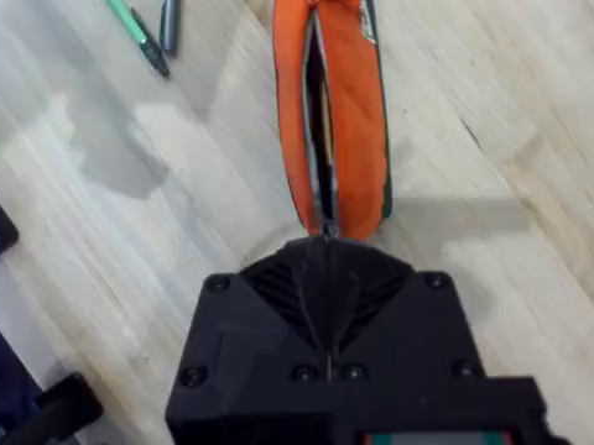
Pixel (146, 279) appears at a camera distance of 16 inches.
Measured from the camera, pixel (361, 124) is 12 inches away.
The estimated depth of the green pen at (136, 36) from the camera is 16 inches.
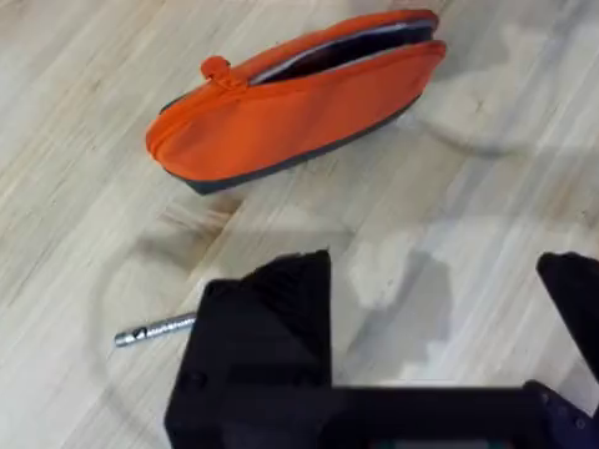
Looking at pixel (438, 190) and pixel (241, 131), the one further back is pixel (438, 190).
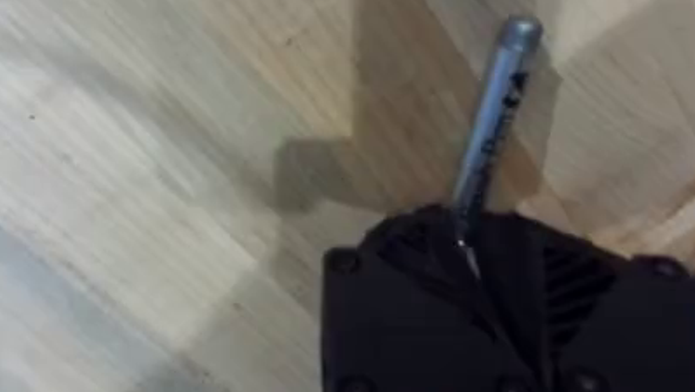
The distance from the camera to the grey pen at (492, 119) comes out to 8 inches.
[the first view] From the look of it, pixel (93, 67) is 16 inches from the camera.
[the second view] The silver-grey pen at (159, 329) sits 14 inches from the camera.
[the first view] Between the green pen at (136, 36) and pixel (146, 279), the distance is 8 inches.
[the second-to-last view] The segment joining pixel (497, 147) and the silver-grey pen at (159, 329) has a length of 13 inches.
